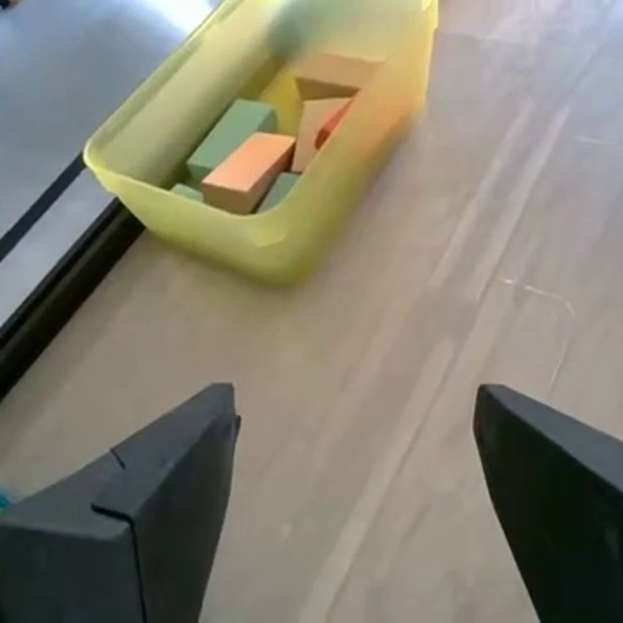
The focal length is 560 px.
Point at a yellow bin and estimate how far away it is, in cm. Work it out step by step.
Position in the image: (229, 63)
Edge pixels: (185, 43), (377, 171)
Span in pixels = sqrt((377 - 185)^2 + (171 - 43)^2) = 231 px
Real span ≈ 13.5 cm
Depth = focal length * real span / span in pixels = 560 * 13.5 / 231 = 32.7 cm
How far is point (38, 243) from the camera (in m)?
1.636
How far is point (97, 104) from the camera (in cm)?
194.3
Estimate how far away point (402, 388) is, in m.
0.256
